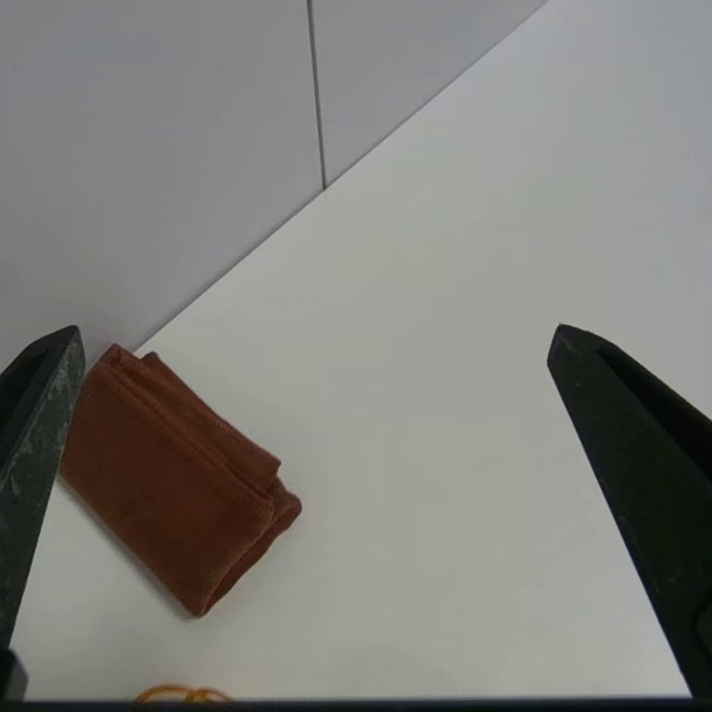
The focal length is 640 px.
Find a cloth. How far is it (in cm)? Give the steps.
Position in the image: (170, 486)
Endpoints: (109, 530), (219, 417)
Size in pixels = √((219 - 109)² + (530 - 417)²) = 158 px
True size ≈ 9.4 cm
Depth = focal length × true size / size in pixels = 640 × 9.4 / 158 = 38.1 cm
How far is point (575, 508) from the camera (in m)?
0.371
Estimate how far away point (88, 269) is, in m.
0.384
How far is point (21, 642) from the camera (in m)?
0.379
